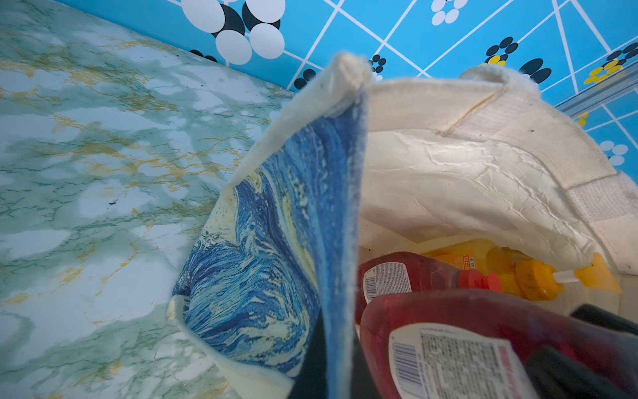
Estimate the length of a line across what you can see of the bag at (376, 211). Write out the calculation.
Real size ≈ 36.4 cm
Opposite edges: (171, 299), (578, 126)
Apparent size = sqrt((578 - 171)^2 + (299 - 126)^2) = 442 px
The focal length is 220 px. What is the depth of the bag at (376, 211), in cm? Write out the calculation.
Distance = focal length * real size / apparent size = 220 * 36.4 / 442 = 18.1 cm
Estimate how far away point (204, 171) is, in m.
0.304
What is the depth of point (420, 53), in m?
0.427
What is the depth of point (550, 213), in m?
0.196
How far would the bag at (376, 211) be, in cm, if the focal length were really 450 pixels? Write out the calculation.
Distance = focal length * real size / apparent size = 450 * 36.4 / 442 = 37.1 cm
